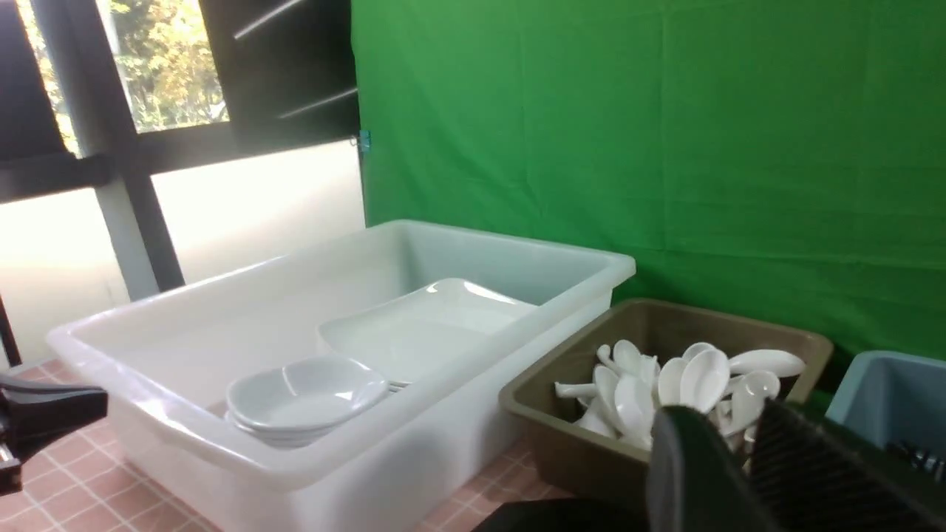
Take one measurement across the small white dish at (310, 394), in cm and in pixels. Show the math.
Real size ≈ 12.2 cm
Edges: (234, 417), (381, 375)
Apparent size = √((381 - 234)² + (417 - 375)²) = 153 px
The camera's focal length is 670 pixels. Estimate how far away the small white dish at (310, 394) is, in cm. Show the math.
Distance = focal length · real size / apparent size = 670 · 12.2 / 153 = 53.4 cm
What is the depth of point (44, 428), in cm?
46.9
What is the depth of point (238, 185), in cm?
209.5
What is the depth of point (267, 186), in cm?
217.8
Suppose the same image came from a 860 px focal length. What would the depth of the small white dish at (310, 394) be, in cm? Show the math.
Distance = focal length · real size / apparent size = 860 · 12.2 / 153 = 68.6 cm
